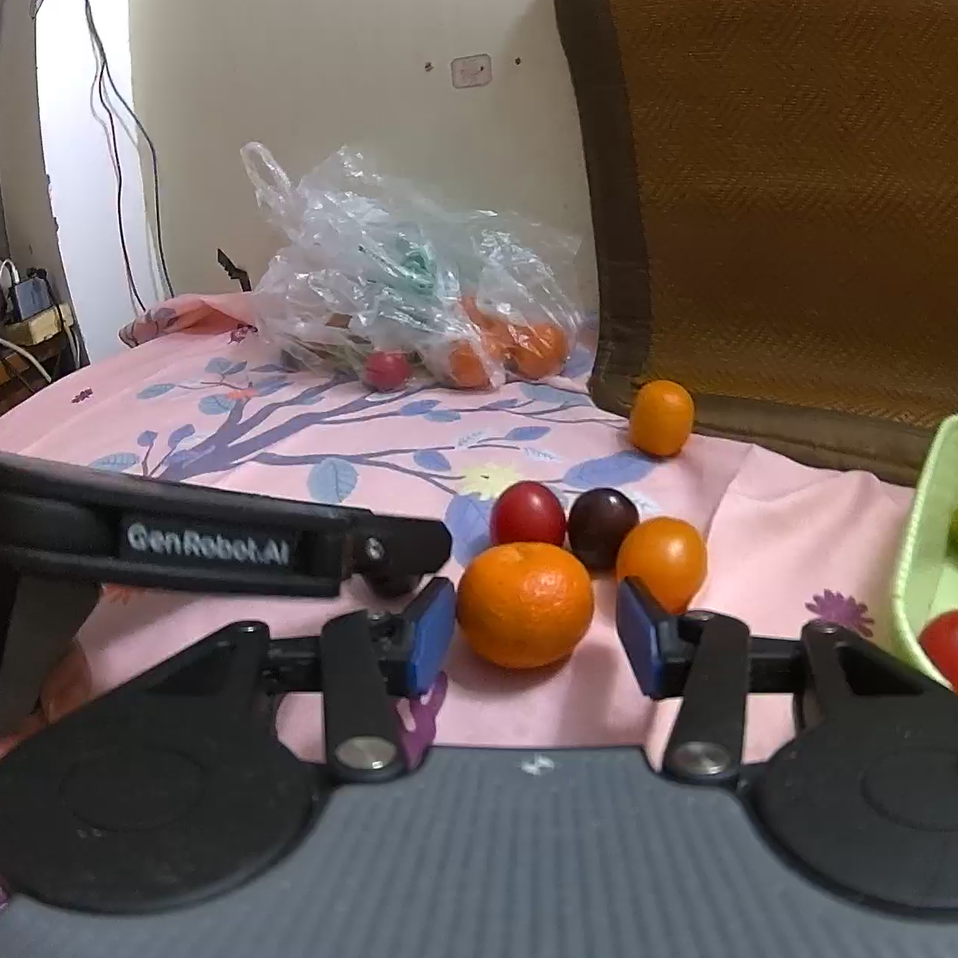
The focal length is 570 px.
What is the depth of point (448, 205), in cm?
38.8
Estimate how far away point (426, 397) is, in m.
0.35
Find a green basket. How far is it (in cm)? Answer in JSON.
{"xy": [921, 493], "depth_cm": 13.6}
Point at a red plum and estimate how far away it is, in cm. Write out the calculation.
Position in the image: (529, 515)
Endpoints: (491, 513), (564, 513)
Size in pixels = 564 - 491 = 73 px
True size ≈ 2.6 cm
Distance = focal length * true size / size in pixels = 570 * 2.6 / 73 = 20.3 cm
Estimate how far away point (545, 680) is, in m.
0.16
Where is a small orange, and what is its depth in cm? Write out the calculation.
Position in the image: (661, 560)
Endpoints: (627, 534), (703, 584)
Size in pixels = sqrt((703 - 627)^2 + (584 - 534)^2) = 91 px
True size ≈ 2.9 cm
Distance = focal length * true size / size in pixels = 570 * 2.9 / 91 = 18.2 cm
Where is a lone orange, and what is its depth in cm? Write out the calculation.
Position in the image: (661, 416)
Endpoints: (660, 458), (663, 380)
Size in pixels = sqrt((663 - 660)^2 + (458 - 380)^2) = 78 px
True size ≈ 3.7 cm
Distance = focal length * true size / size in pixels = 570 * 3.7 / 78 = 27.0 cm
